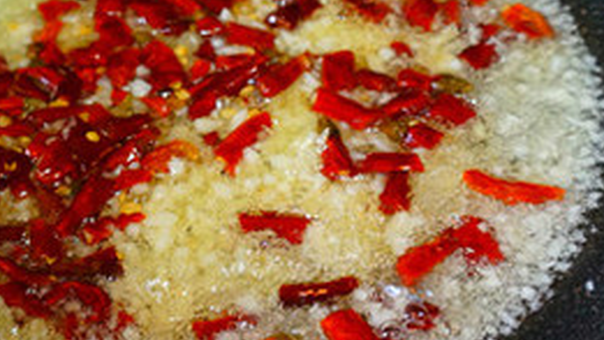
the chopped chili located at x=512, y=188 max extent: 1.9 centimetres
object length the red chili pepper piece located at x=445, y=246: 1.9 centimetres
